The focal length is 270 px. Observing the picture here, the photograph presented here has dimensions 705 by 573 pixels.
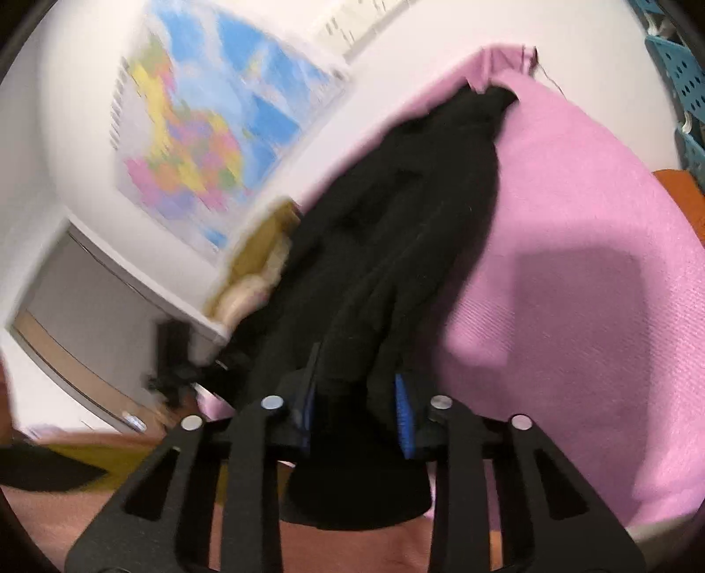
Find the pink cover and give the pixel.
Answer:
(595, 265)

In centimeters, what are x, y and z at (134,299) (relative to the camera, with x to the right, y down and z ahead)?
(-141.7, 6.0, 135.6)

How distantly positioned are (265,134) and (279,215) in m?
0.208

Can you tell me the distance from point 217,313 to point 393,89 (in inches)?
29.75

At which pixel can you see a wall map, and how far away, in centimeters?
(212,132), 55.2 centimeters

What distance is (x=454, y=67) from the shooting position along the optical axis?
1.073 feet

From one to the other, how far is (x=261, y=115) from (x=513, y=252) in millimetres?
599

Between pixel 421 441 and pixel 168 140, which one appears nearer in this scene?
pixel 421 441

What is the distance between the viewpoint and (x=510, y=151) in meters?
0.178

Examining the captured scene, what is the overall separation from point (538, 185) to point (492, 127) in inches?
4.21

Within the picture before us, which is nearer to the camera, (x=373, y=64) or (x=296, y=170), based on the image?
(x=373, y=64)

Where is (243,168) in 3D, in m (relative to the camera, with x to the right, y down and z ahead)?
(-0.288, -0.328, 0.636)

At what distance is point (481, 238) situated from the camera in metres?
0.160

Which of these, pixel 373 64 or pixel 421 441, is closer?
pixel 421 441

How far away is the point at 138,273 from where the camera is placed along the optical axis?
138.0 cm

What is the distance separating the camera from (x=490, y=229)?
0.159 metres

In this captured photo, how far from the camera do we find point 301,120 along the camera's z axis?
49.7cm

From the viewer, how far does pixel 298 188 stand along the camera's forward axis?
655 mm

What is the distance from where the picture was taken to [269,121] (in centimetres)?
51.0
